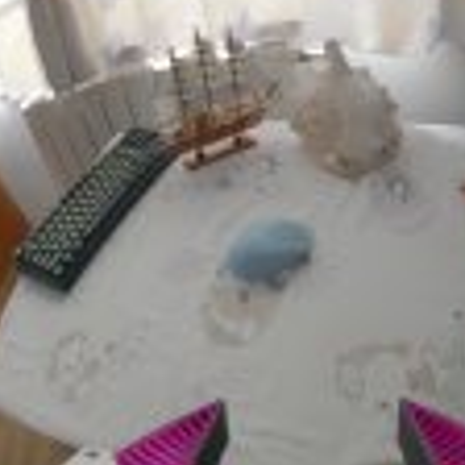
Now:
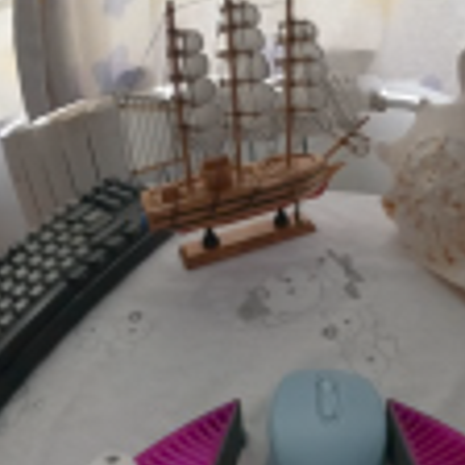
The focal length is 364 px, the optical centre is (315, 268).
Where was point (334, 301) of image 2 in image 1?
[263, 176]
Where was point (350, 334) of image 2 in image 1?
[269, 189]
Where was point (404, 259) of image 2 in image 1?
[303, 155]
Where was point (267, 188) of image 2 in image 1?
[228, 125]
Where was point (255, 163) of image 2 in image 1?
[220, 113]
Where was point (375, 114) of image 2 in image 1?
[302, 64]
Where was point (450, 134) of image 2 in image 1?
[319, 88]
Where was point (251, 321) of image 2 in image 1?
[223, 188]
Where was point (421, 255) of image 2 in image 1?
[311, 151]
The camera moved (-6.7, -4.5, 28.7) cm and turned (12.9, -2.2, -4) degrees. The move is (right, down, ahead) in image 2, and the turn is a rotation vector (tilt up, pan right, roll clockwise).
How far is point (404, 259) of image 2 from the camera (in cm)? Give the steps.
Same point in image 1: (303, 155)
Lens distortion: small
Corrected for the turn = (303, 155) rotated by (-12.9, 2.2, 4) degrees = (322, 240)
Parallax in x = 322 − 404 = -82 px
Pixels from centre = 322 − 315 = 7 px
Depth = (focal length × move right − pixels from centre × move ahead) / parallax = (364 × (-6.7) − 7 × 28.7) / (-82) = (-2438.8 − 200.9) / (-82) = -2639.7 / (-82) = 32.2 cm
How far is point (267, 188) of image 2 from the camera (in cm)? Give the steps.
Same point in image 1: (228, 125)
Lens distortion: too large to triangulate
Depth by eye ≈ 29.2 cm
